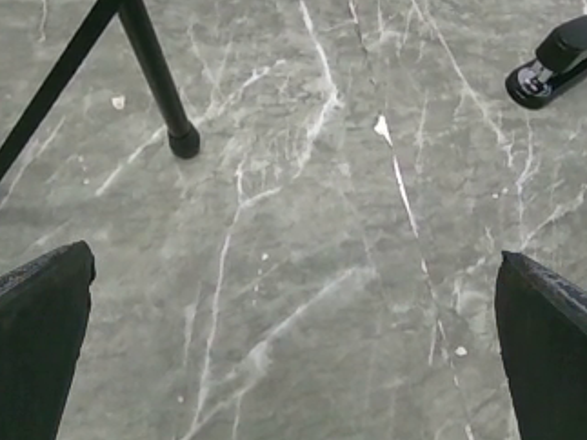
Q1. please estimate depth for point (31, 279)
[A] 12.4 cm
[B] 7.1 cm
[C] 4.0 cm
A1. A

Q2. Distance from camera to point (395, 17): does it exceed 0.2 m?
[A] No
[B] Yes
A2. B

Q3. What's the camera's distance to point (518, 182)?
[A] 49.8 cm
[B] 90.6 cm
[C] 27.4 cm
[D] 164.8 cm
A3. A

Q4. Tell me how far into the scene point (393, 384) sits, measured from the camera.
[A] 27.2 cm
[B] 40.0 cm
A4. B

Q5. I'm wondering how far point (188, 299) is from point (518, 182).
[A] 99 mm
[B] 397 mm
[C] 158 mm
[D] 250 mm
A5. D

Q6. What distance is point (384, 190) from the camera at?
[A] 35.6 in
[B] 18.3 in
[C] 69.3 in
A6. B

